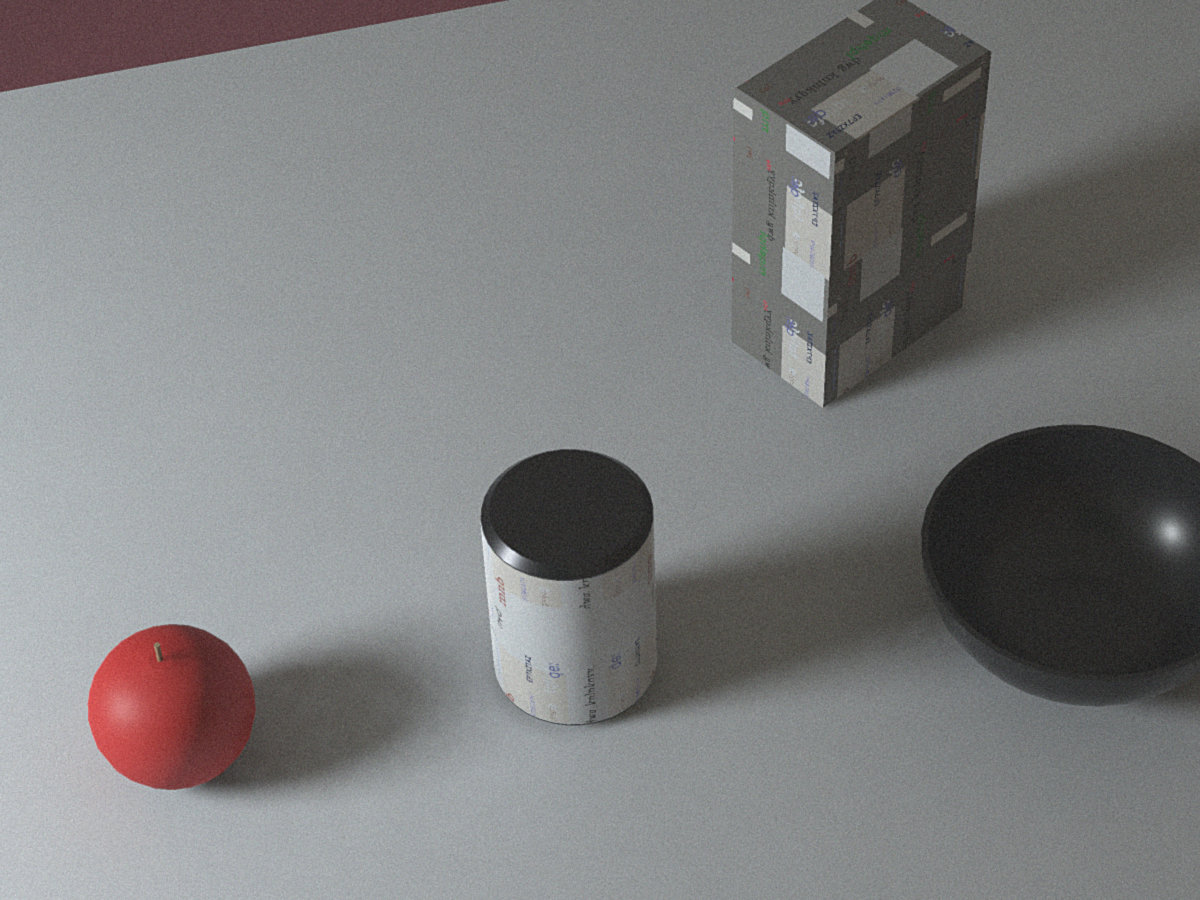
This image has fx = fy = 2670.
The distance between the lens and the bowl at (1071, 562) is 1.24 m.
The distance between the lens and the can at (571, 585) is 1.12 m.
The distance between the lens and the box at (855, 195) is 1.23 m.
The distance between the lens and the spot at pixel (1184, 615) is 1.21 m.
